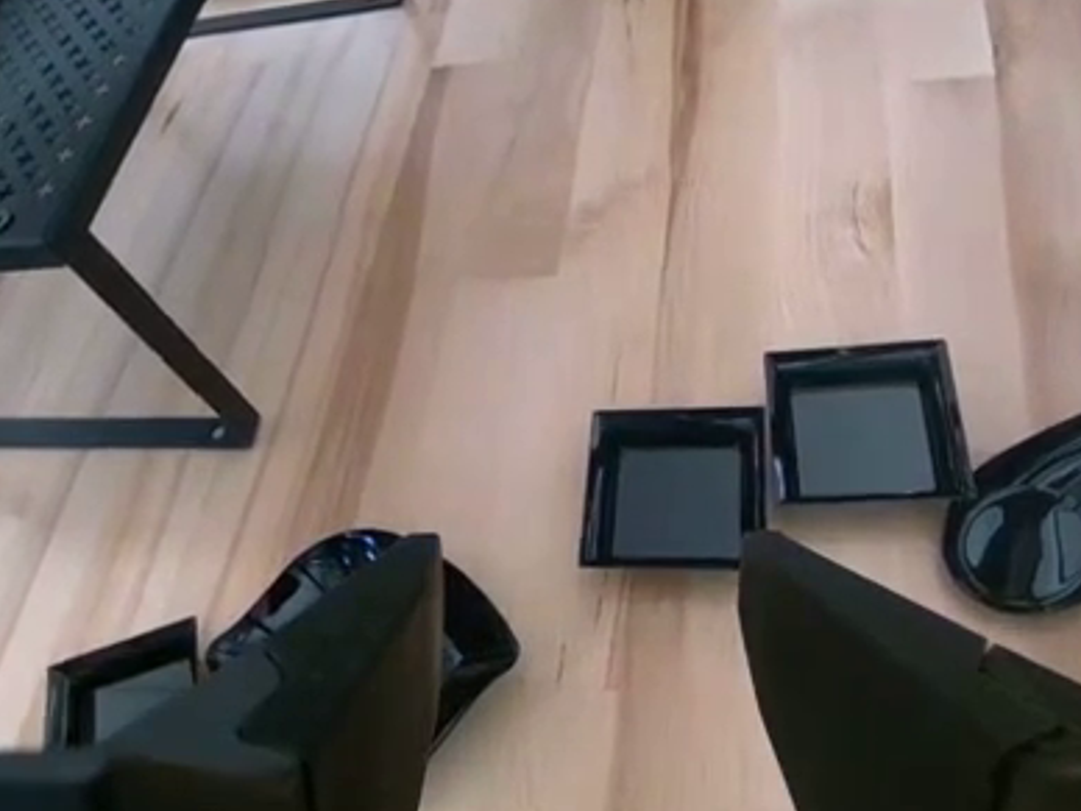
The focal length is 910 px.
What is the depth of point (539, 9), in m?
0.503
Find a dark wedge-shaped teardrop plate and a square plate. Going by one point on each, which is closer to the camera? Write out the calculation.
Dark wedge-shaped teardrop plate: pixel (1046, 536), depth ≈ 27.9 cm
Square plate: pixel (672, 489), depth ≈ 32.4 cm
Comparison: 27.9 < 32.4
Closer: dark wedge-shaped teardrop plate
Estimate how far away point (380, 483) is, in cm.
36.3
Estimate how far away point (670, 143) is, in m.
0.421
